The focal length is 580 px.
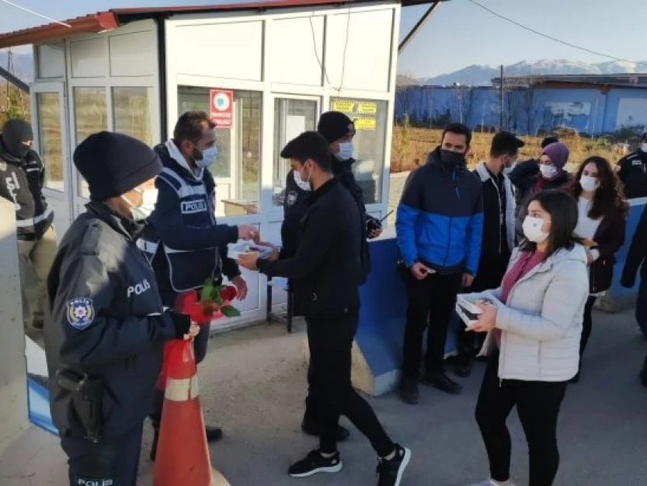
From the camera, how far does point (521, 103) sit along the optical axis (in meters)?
44.4

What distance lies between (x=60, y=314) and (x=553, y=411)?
7.03 feet

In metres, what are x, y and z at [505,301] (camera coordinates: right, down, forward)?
(0.91, 0.29, 2.86)

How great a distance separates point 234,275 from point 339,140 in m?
1.11

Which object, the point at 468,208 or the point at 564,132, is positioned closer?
the point at 468,208

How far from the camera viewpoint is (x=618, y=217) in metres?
4.26

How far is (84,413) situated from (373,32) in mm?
5280

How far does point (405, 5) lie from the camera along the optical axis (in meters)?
6.54

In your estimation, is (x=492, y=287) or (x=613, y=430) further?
(x=492, y=287)

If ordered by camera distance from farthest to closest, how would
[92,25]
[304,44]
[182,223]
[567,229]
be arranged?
[304,44] > [92,25] > [182,223] > [567,229]

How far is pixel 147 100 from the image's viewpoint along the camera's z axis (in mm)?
5203

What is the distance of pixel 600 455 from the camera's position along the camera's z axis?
11.9 feet

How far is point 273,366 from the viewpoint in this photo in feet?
15.6

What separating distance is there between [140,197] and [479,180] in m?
2.71

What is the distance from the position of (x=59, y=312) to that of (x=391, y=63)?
17.5 ft

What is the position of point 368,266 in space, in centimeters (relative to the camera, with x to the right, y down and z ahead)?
(29, 15, 371)

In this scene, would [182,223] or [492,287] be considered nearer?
[182,223]

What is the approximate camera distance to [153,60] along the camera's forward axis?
4.96 m

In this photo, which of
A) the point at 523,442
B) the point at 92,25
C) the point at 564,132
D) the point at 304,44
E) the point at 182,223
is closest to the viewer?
the point at 182,223

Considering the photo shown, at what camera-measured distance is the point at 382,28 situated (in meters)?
6.36

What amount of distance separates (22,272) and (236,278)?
3.31m

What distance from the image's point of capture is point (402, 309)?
4.87 m

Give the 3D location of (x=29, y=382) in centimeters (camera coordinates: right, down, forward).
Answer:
(-176, 84, 362)
